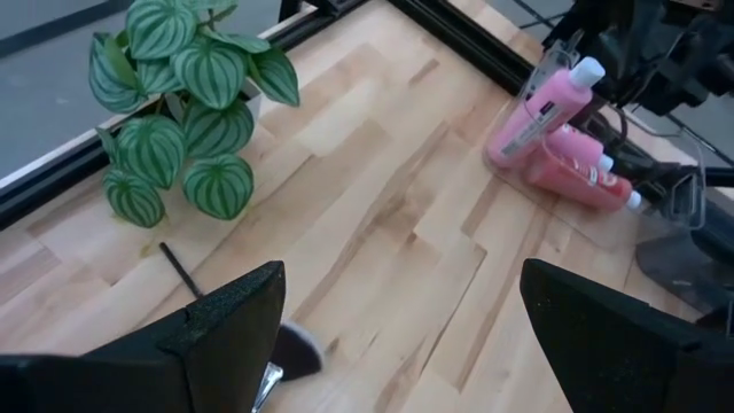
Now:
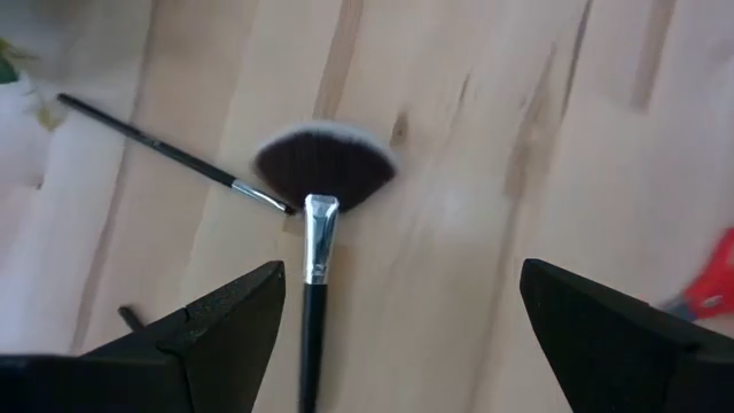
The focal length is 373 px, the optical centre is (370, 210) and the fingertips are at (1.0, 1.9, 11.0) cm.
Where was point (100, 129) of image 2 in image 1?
[170, 269]
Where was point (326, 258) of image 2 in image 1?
[260, 406]
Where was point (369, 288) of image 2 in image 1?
out of view
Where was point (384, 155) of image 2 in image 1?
[319, 357]
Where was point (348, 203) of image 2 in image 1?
[287, 377]
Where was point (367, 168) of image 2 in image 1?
[307, 359]
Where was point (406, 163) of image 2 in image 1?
[329, 367]
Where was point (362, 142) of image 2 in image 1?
[311, 345]
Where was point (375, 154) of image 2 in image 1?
[315, 354]
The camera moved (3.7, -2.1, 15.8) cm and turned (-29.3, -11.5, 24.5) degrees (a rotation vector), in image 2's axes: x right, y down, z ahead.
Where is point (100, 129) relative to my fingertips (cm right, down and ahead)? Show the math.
In image 1: (170, 269)
Lens distortion: small
With the camera's turn undone = (170, 269) rotated by (29.3, 11.5, -24.5) degrees = (256, 140)
Parallax in x = 256 - 100 = 156 px
Pixels from centre = 256 - 370 = -114 px
Depth = (focal length × move right - pixels from centre × move ahead) / parallax = (373 × 3.7 - (-114) × 15.8) / 156 = (1380.1 - (-1801.2)) / 156 = 3181.3 / 156 = 20.4 cm
Right of the camera ≈ -15.0 cm
Down from the camera ≈ -4.5 cm
Offset = (right, down, depth) - fingertips = (-15.0, -4.5, 20.4) - (1.0, 1.9, 11.0) = (-16.0, -6.4, 9.4) cm
Would the fingertips close on that exact spot? no
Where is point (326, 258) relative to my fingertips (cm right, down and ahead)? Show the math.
In image 1: (260, 406)
Lens distortion: small
With the camera's turn undone = (260, 406) rotated by (29.3, 11.5, -24.5) degrees = (386, 211)
Parallax in x = 386 - 326 = 60 px
Pixels from centre = 386 - 370 = 16 px
Depth = (focal length × move right - pixels from centre × move ahead) / parallax = (373 × 3.7 - 16 × 15.8) / 60 = (1380.1 - 252.8) / 60 = 1127.3 / 60 = 18.8 cm
Right of the camera = (x - centre x) × depth / focal length = (326 - 370) × 18.8 / 373 = -2.2 cm
Down from the camera = (y - centre y) × depth / focal length = (258 - 210) × 18.8 / 373 = 2.4 cm
Offset = (right, down, depth) - fingertips = (-2.2, 2.4, 18.8) - (1.0, 1.9, 11.0) = (-3.2, 0.5, 7.8) cm
Would the fingertips close on that exact spot? no
